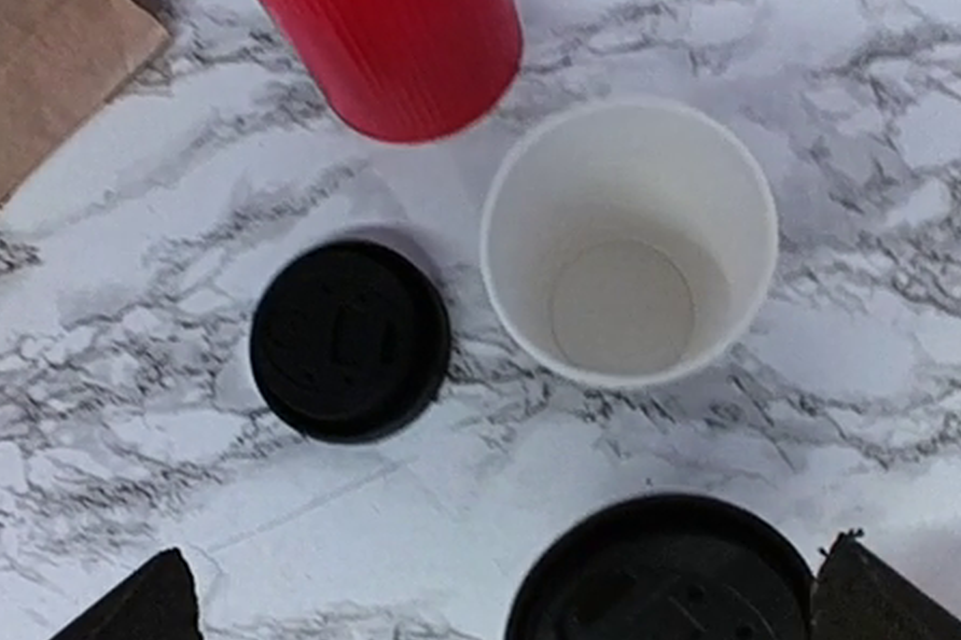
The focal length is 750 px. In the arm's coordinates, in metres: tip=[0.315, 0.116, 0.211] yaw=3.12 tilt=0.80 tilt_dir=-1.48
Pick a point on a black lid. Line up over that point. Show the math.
Black lid: at (352, 326)
Where the gripper would land: (545, 540)
Gap right in the picture ≈ -0.083 m
Gap up in the picture ≈ 0.080 m
Picture right, in the arm's axes = (cos(yaw), sin(yaw)) = (cos(3.12), sin(3.12)) = (-1.000, 0.022)
Picture up, in the arm's axes = (-sin(yaw), cos(yaw)) = (-0.022, -1.000)
Move = gap right * picture right + gap up * picture up = -0.083 * (-1.000, 0.022) + 0.080 * (-0.022, -1.000) = (0.081, -0.082) m
New position = tip + move = (0.315, 0.116) + (0.081, -0.082) = (0.396, 0.034) m
Length of the move = sqrt(0.081^2 + (-0.082)^2) = 0.115 m
Lined up to begin with (within 0.02 m)? 0.115 >= 0.02, so no
